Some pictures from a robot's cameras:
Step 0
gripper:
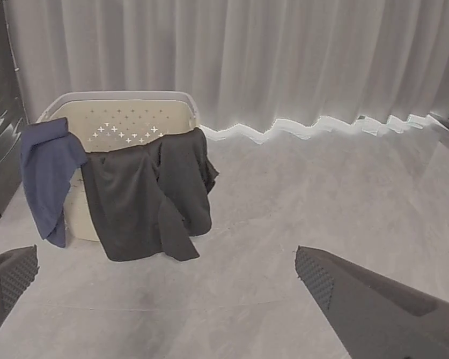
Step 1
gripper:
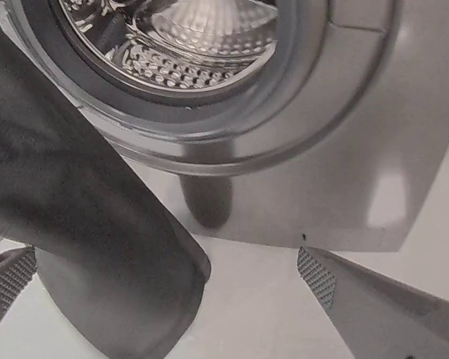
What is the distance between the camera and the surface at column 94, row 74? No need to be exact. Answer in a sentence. From the lens, the surface at column 94, row 74 is about 34 centimetres away.
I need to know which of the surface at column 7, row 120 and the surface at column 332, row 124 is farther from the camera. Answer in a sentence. Of the two, the surface at column 7, row 120 and the surface at column 332, row 124, the farther is the surface at column 332, row 124.
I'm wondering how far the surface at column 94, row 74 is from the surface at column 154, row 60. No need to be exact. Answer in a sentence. The surface at column 154, row 60 and the surface at column 94, row 74 sit about 22 centimetres from each other.
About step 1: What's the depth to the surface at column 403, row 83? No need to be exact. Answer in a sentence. The surface at column 403, row 83 is at a depth of 21 centimetres.
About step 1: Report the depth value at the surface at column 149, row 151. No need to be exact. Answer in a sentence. Relative to the camera, the surface at column 149, row 151 sits at a depth of 39 centimetres.
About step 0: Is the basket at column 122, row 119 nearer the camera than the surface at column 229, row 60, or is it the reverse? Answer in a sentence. Comparing the basket at column 122, row 119 with the surface at column 229, row 60, the nearer to the camera is the basket at column 122, row 119.
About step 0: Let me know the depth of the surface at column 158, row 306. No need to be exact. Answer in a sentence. The estimated depth of the surface at column 158, row 306 from the camera is 64 centimetres.
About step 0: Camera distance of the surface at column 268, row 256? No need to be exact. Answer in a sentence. Looking through the camera, the surface at column 268, row 256 is about 80 centimetres away.
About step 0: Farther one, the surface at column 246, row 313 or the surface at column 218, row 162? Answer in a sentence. Between the surface at column 246, row 313 and the surface at column 218, row 162, the more distant from the lens is the surface at column 218, row 162.
